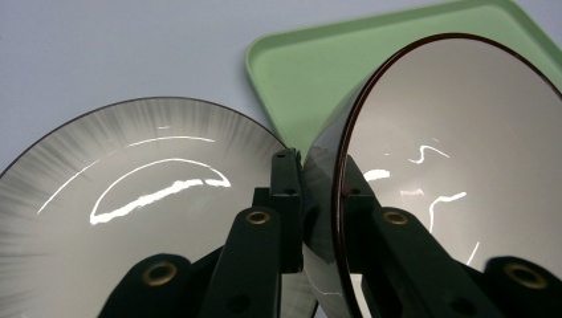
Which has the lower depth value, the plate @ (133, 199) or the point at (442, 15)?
the plate @ (133, 199)
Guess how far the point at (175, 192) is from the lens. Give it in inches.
about 7.6 inches
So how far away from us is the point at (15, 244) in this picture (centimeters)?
about 15.5 centimeters
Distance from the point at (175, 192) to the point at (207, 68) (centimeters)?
about 10.9 centimeters
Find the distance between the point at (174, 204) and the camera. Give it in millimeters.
about 189 millimeters
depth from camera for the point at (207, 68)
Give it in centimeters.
about 23.9 centimeters
